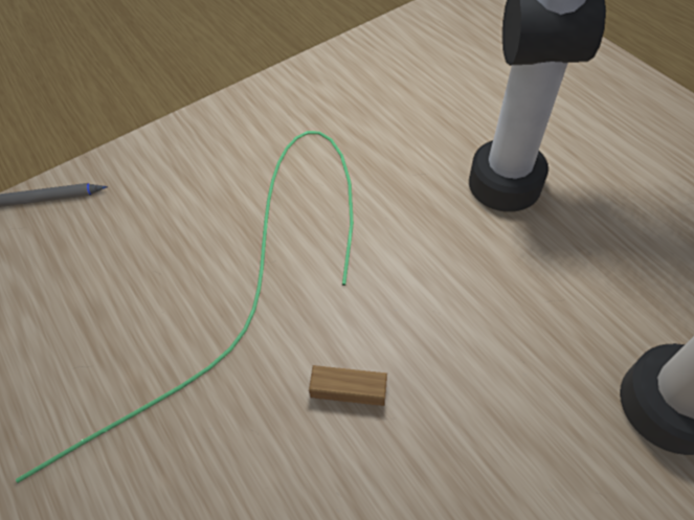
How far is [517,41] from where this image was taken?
42.5cm

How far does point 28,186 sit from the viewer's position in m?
0.61

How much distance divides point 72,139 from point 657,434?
1840mm

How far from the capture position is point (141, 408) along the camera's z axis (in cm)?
46.6

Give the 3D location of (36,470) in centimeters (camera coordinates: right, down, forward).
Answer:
(-23.4, 15.9, 44.1)

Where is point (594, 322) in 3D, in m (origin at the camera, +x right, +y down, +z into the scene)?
(0.205, 0.052, 0.503)

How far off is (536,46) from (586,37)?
34 mm

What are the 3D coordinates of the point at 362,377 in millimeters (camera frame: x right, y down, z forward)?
(12, 91, 462)

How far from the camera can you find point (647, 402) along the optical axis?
16.86 inches

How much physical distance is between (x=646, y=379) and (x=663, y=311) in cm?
9.5

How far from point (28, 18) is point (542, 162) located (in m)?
2.30

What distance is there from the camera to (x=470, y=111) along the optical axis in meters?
0.65

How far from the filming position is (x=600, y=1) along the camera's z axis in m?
0.41

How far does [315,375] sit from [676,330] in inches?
11.74

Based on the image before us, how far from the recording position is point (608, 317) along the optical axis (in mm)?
505

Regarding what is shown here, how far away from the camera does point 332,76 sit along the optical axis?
68.8 centimetres

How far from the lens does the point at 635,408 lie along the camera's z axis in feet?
1.44

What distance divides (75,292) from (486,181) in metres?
0.39
